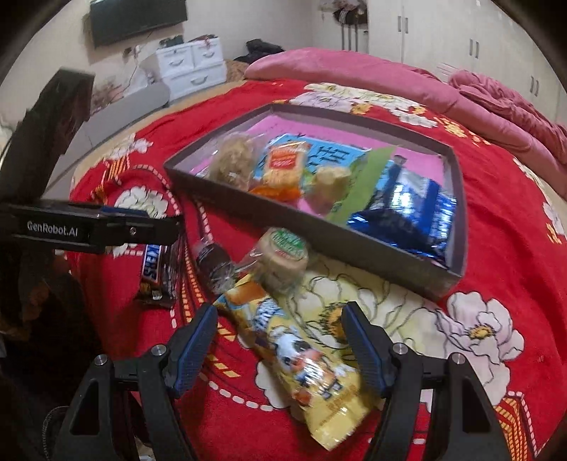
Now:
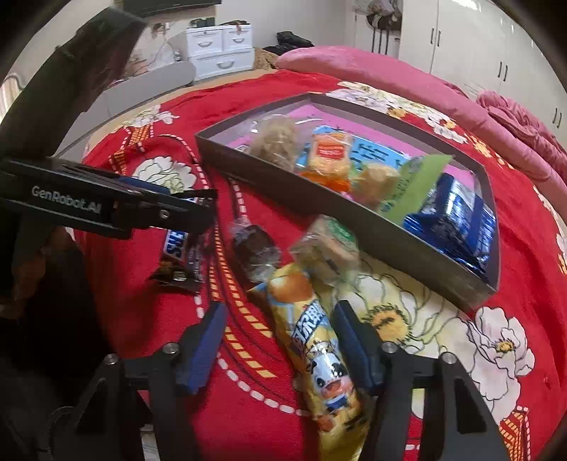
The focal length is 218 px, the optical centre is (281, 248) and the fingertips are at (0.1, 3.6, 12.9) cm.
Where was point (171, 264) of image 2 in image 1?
[149, 285]
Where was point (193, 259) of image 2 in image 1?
[166, 279]
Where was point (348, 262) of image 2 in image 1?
[292, 271]
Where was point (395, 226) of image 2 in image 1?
[339, 227]
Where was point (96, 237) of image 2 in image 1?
[87, 268]
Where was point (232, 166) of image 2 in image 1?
[197, 189]
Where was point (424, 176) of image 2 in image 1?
[369, 172]
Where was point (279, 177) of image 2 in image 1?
[233, 196]
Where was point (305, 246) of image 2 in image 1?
[252, 260]
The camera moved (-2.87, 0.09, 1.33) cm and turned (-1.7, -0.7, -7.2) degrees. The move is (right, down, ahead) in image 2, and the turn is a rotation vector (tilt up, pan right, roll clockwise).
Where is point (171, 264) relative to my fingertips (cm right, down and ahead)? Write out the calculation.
In image 1: (149, 285)
Lens distortion: too large to triangulate
Depth by eye ≈ 12.9 cm
Right of the camera ≈ -7.1 cm
Down from the camera ≈ 1.1 cm
From the fingertips = (right, down, depth) − fingertips = (-7.1, 1.1, 12.9) − (0.1, 3.6, 12.9) = (-7.2, -2.5, 0.0) cm
If I closed now, would that point be between the fingertips? no
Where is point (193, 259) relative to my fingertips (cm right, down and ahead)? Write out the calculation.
In image 1: (166, 279)
Lens distortion: too large to triangulate
Depth by eye ≈ 13.4 cm
Right of the camera ≈ -5.7 cm
Down from the camera ≈ 0.7 cm
From the fingertips = (right, down, depth) − fingertips = (-5.7, 0.7, 13.4) − (0.1, 3.6, 12.9) = (-5.8, -2.9, 0.5) cm
If I closed now, would that point be between the fingertips? no
